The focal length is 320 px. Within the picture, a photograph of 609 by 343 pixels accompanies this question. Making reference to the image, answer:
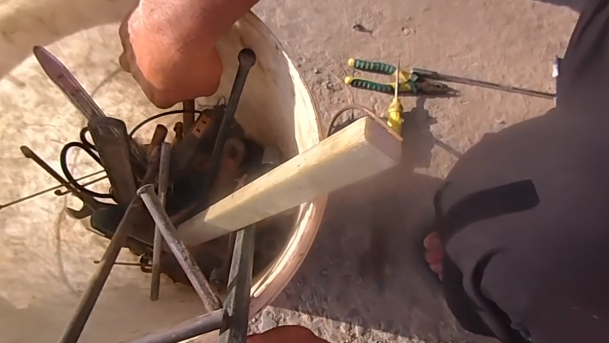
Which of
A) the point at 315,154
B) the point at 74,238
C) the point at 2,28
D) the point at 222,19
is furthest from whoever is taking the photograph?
the point at 74,238

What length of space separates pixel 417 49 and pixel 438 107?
133 millimetres

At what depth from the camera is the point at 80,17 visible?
11.46 inches

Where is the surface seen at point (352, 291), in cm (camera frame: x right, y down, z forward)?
(8.0, 20.2, 53.6)

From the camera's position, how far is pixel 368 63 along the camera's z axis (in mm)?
631

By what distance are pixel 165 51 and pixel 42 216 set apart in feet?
0.836

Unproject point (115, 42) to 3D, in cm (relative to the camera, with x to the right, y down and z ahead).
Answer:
(-19.9, -13.6, 33.1)

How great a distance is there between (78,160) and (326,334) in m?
0.442

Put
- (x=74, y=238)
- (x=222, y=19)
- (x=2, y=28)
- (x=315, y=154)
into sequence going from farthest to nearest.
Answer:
(x=74, y=238) → (x=2, y=28) → (x=222, y=19) → (x=315, y=154)

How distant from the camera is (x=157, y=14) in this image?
0.725 ft

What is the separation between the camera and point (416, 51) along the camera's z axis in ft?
2.130

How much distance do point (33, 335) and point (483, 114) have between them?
70.1 centimetres

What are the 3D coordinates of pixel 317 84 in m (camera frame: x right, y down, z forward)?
(0.026, -0.173, 0.628)

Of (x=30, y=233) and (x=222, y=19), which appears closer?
(x=222, y=19)

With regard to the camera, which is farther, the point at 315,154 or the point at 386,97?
the point at 386,97

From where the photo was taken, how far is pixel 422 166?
594 millimetres

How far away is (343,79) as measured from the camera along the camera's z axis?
2.073 feet

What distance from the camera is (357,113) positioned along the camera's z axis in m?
0.621

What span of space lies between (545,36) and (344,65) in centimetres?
43.1

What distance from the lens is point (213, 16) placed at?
0.218 m

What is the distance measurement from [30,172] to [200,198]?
17.6 cm

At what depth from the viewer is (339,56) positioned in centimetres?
64.5
